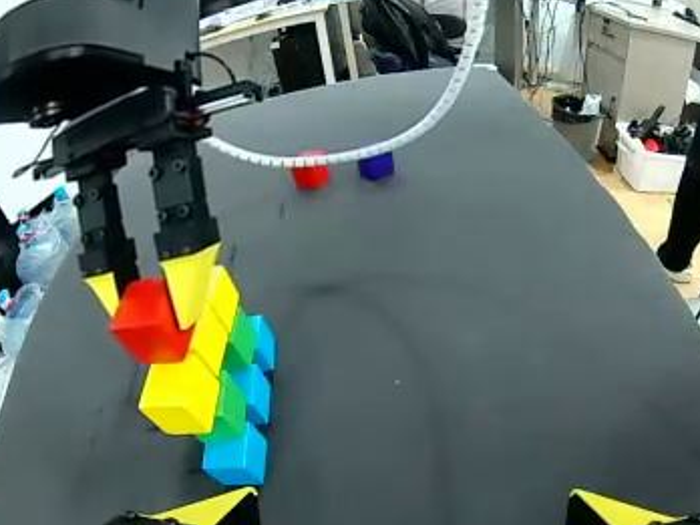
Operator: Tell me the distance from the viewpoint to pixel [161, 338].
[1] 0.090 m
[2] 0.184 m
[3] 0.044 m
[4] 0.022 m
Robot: [2] 0.184 m
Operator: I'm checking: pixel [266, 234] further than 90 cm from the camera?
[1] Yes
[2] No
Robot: [2] No
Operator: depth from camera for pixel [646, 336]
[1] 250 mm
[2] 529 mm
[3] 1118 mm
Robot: [1] 250 mm
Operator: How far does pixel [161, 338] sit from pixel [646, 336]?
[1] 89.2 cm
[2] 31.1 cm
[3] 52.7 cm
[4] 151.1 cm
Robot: [2] 31.1 cm
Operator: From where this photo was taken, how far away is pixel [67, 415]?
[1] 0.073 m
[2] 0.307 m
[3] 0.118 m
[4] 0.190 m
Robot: [2] 0.307 m
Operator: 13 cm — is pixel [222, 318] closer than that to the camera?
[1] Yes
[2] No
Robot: [2] No
